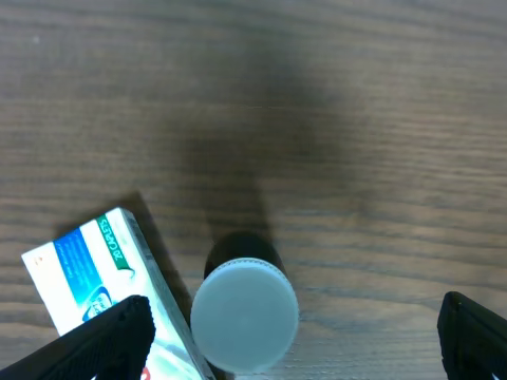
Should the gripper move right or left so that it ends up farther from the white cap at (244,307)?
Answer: right
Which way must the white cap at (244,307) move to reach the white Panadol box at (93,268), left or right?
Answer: left
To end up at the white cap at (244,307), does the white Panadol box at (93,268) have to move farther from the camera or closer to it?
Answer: closer
